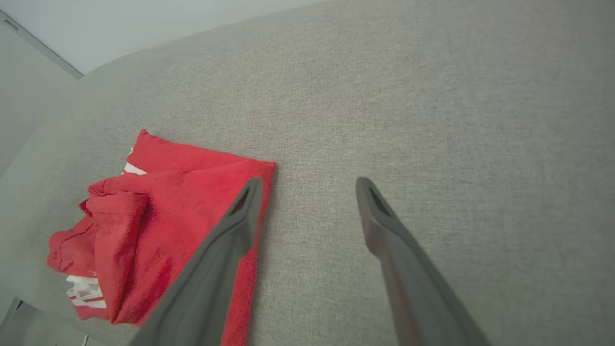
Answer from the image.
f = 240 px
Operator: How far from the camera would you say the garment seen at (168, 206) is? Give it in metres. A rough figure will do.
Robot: 0.21 metres
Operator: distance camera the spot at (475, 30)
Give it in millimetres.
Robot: 233 millimetres
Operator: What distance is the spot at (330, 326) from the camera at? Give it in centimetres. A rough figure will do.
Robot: 16 centimetres
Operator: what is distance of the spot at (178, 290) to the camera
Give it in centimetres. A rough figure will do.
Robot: 6 centimetres
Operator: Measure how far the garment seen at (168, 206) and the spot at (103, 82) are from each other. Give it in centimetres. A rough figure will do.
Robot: 46 centimetres
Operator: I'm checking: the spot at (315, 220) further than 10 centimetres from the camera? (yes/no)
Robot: Yes
